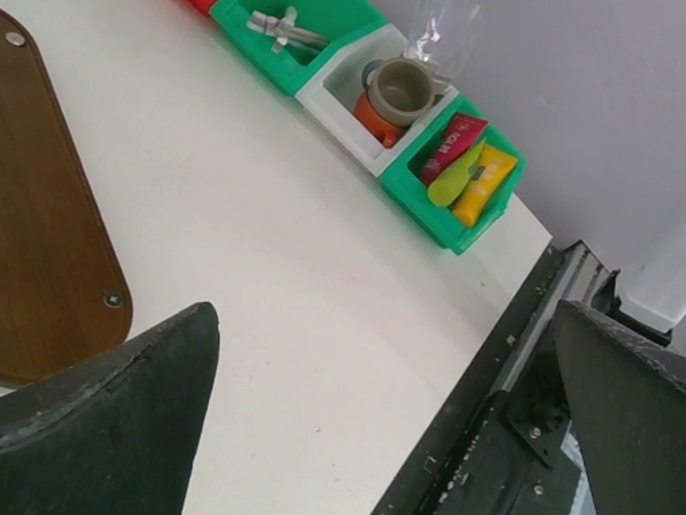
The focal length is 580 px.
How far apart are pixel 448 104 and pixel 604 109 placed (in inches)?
10.06

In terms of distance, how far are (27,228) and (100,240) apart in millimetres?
42

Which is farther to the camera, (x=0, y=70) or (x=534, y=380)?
(x=534, y=380)

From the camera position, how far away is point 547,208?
2.836 ft

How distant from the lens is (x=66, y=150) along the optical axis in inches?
16.46

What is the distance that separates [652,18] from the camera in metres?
0.689

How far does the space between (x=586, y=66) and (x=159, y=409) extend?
792 millimetres

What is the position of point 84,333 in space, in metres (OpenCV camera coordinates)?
(-0.152, 0.045, 0.357)

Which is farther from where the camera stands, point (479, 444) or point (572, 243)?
point (572, 243)

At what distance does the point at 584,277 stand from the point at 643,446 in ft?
2.512

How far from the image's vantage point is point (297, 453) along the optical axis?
16.54 inches

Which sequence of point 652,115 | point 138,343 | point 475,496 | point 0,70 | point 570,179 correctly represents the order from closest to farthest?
point 138,343, point 0,70, point 475,496, point 652,115, point 570,179

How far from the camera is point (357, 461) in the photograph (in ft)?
1.457

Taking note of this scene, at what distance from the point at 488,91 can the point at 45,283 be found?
26.56 inches

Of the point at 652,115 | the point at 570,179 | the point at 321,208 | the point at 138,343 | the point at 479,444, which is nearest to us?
the point at 138,343

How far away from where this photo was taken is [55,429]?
0.081 metres

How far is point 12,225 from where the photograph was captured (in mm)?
368

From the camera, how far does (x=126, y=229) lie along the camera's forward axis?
0.440 m

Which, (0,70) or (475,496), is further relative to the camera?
(475,496)

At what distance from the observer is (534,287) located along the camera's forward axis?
729mm

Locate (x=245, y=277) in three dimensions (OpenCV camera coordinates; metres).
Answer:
(-0.077, 0.016, 0.478)

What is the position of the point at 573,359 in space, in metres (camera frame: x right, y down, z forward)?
(0.054, 0.024, 0.131)

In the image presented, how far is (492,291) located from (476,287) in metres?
0.027
